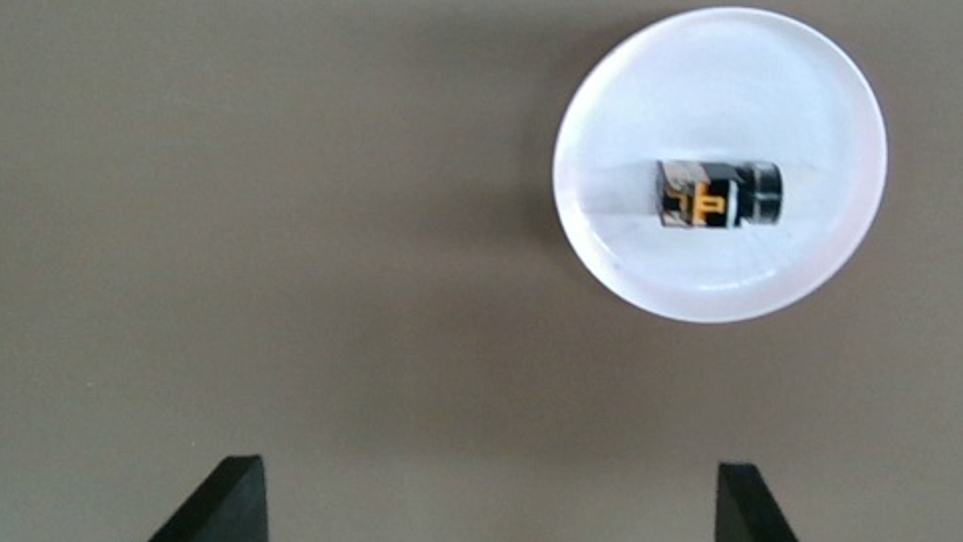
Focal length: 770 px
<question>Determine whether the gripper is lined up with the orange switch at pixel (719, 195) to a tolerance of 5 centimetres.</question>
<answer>No.</answer>
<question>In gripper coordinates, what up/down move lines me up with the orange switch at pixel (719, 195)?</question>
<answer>Up 3.3 centimetres.</answer>
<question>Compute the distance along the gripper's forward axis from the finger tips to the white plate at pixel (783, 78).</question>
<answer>27.4 centimetres.</answer>
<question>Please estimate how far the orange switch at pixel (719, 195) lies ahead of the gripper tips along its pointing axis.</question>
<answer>25.8 centimetres.</answer>
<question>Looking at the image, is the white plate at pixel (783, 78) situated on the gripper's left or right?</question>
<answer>Right.</answer>
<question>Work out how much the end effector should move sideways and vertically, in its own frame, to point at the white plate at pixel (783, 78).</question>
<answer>Right 14.3 centimetres and up 9.7 centimetres.</answer>
